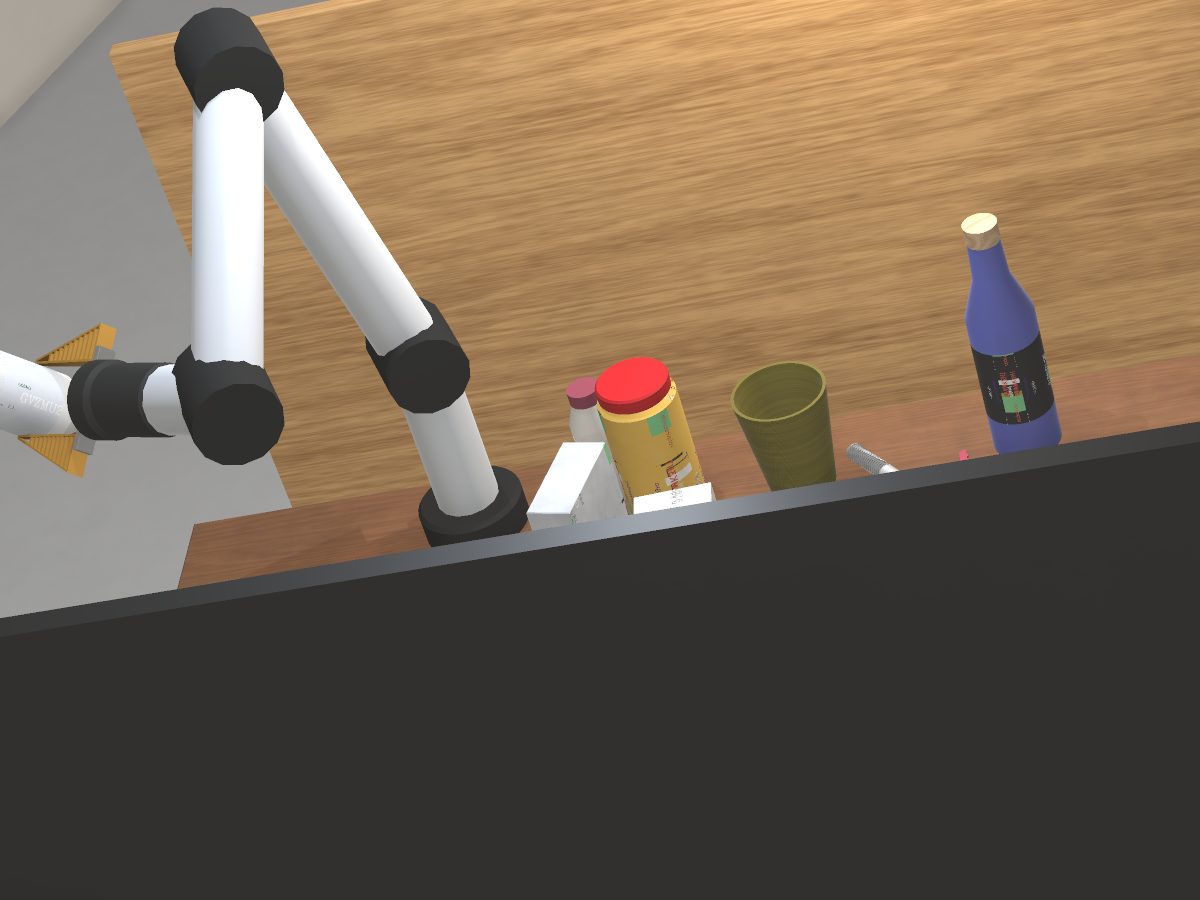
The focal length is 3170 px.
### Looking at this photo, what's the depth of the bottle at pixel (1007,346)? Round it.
2.7 m

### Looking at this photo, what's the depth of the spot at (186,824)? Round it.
2.2 m

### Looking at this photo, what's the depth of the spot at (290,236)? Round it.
3.1 m

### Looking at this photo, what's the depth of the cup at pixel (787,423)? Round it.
2.7 m

